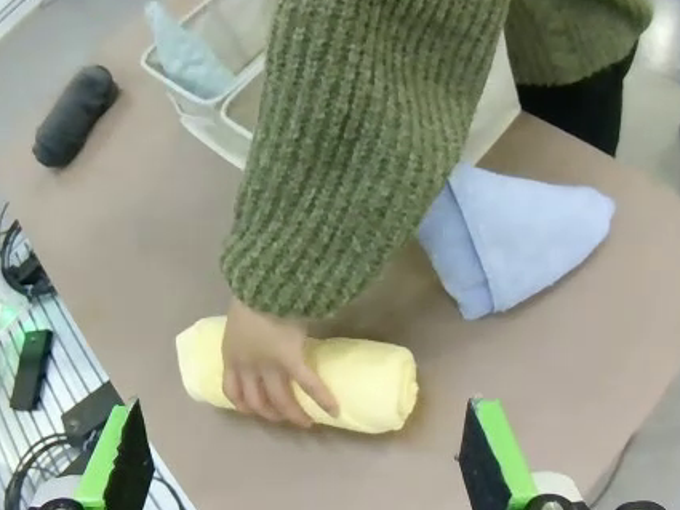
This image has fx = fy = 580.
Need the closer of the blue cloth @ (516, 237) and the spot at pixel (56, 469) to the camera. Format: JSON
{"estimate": "blue cloth @ (516, 237)"}
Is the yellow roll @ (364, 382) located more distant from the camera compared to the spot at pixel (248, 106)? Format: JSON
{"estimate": false}
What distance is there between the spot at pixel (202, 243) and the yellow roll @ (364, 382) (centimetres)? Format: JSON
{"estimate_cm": 33.8}
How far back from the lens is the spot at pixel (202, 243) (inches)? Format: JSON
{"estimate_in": 29.1}
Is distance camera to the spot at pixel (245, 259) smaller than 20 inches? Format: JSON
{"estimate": true}
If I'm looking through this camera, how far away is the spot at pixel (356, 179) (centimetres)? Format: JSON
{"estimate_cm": 37.3}
